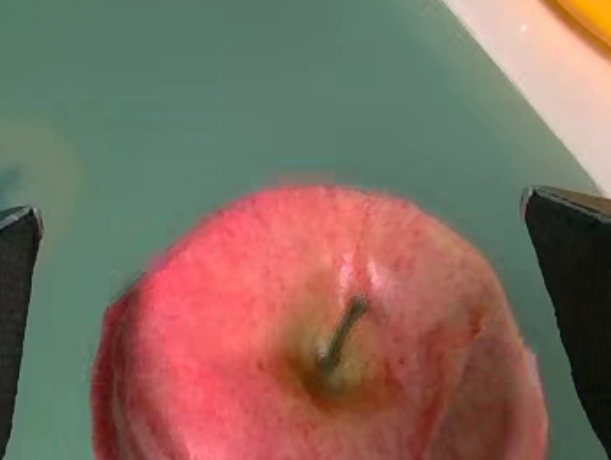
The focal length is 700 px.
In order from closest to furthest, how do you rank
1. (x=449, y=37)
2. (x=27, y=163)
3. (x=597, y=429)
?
(x=597, y=429), (x=27, y=163), (x=449, y=37)

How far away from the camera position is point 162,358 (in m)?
0.091

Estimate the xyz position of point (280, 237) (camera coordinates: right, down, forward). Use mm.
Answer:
(-4, 1, 104)

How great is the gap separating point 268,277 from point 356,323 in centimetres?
1.4

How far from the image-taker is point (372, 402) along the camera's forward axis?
0.091 metres

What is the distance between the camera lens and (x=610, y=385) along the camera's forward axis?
0.282 feet

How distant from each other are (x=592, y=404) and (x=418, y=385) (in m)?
0.020

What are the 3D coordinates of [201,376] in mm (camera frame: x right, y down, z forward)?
(-13, 19, 89)

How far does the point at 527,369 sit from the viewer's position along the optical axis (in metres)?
0.105

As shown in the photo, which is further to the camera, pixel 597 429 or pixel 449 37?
pixel 449 37

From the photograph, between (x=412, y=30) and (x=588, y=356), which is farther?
(x=412, y=30)

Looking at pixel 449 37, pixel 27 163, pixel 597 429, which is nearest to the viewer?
pixel 597 429

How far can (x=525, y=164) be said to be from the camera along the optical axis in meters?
0.209

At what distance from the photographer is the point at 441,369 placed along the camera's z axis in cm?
9.6

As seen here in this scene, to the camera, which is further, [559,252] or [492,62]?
[492,62]

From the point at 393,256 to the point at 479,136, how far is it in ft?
0.393

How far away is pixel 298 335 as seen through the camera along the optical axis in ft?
0.310

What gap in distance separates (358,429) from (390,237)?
1.15 inches

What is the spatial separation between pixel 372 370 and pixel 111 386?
0.036 m

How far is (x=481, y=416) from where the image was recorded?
0.095 m

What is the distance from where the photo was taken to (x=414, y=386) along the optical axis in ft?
0.307

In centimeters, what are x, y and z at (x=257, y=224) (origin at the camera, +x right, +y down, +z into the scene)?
(-0.7, -0.1, 10.4)
